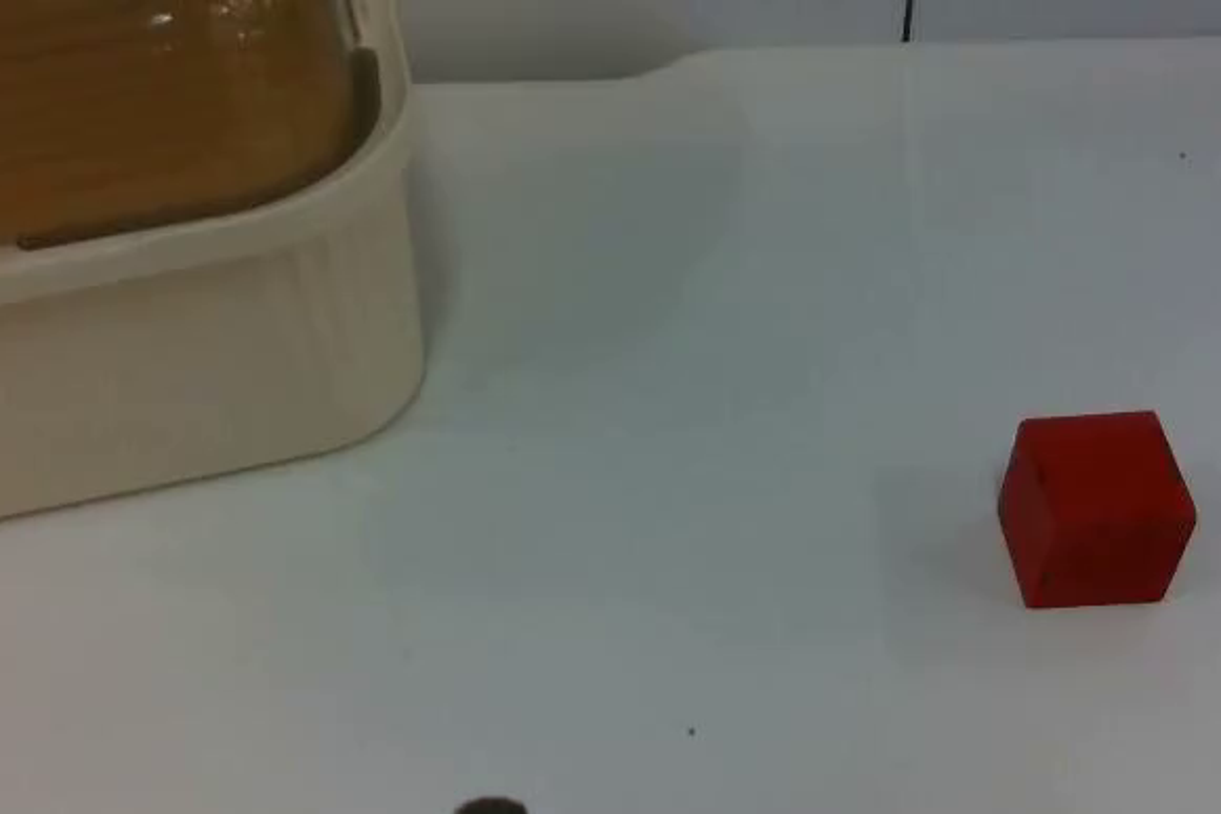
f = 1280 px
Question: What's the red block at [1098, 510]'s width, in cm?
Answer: 7.2 cm.

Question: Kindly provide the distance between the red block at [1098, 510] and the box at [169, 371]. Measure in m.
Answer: 0.346 m.

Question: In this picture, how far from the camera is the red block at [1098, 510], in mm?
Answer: 448 mm.

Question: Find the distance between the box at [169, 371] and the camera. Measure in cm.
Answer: 49.5 cm.

